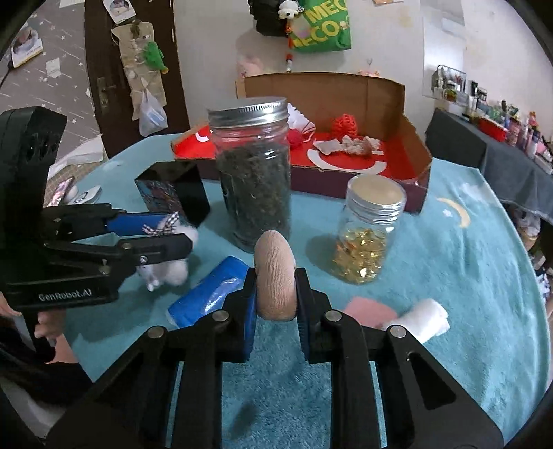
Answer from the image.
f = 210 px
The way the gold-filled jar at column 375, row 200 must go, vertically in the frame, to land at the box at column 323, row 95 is up.
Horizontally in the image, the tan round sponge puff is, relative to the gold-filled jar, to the left.
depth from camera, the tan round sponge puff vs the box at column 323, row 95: closer
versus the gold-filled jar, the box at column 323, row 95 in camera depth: farther
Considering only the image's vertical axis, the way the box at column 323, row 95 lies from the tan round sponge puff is up.
